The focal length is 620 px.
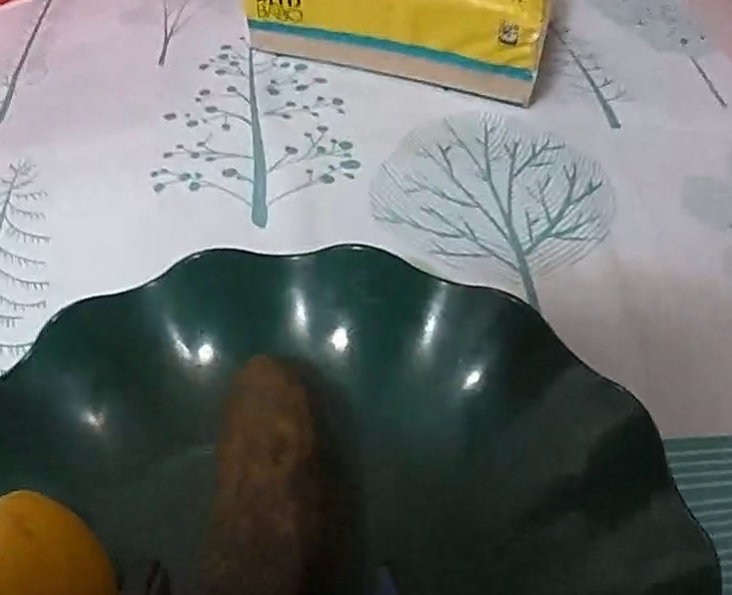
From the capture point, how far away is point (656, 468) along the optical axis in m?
0.147

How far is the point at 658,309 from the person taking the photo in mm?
204

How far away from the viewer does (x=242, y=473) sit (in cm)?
13.7

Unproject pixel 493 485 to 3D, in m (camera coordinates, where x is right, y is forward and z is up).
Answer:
(0.036, 0.160, -0.050)

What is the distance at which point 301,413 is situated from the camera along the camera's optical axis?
0.151 metres

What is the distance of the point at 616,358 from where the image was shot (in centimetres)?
19.3

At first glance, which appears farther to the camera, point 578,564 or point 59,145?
point 59,145

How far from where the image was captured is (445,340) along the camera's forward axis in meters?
0.172

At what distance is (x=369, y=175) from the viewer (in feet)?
0.769

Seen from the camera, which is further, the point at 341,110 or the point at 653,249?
the point at 341,110

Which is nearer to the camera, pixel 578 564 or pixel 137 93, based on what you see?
pixel 578 564

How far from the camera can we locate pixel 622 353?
0.638 ft

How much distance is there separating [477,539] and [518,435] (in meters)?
0.031

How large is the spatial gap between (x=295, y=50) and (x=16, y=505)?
0.232 metres

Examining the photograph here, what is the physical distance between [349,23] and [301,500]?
20.5 cm

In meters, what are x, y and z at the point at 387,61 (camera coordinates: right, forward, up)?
(0.013, 0.261, 0.107)

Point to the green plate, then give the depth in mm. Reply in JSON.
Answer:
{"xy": [618, 488], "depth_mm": 148}
